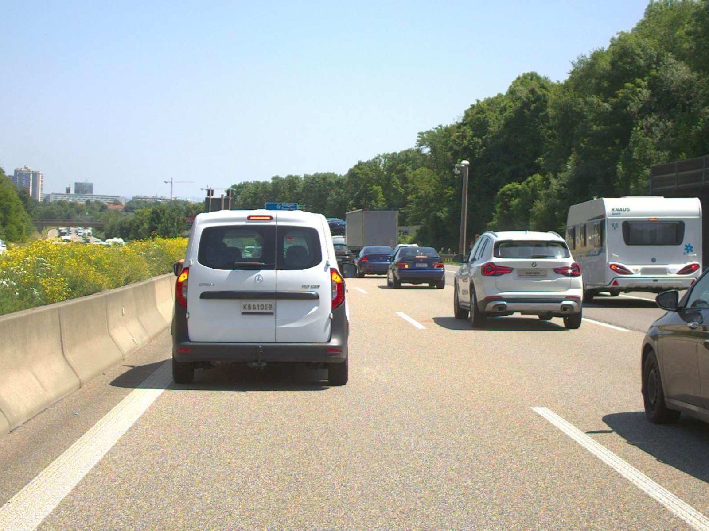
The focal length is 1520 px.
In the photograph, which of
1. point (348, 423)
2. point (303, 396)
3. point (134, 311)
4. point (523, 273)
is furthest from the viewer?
point (523, 273)

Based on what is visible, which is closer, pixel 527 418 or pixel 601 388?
pixel 527 418

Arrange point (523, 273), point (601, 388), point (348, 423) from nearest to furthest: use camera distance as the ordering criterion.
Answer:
point (348, 423), point (601, 388), point (523, 273)

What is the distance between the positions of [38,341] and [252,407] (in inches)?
78.0

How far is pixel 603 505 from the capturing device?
878 centimetres

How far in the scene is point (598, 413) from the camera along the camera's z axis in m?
13.4

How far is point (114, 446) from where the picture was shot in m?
10.9

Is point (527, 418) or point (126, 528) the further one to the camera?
point (527, 418)

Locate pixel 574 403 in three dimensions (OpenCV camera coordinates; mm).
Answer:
(2066, 1285, 14275)

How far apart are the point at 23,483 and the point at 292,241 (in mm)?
5809

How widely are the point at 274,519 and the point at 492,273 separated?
17.7 meters

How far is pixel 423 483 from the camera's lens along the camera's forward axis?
9455mm

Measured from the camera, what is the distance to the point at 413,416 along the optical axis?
13.2 metres

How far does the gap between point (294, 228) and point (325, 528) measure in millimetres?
6848

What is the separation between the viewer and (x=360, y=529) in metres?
7.94

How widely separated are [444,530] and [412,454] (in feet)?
9.00

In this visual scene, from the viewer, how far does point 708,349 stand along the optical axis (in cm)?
1125

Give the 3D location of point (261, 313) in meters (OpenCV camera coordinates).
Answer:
(-0.89, 0.45, 14.42)

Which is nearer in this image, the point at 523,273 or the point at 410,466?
the point at 410,466

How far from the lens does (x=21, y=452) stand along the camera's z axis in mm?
10443

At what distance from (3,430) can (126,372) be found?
19.5ft

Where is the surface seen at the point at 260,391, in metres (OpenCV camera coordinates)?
(-0.93, 1.24, 14.99)

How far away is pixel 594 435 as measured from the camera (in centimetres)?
1196
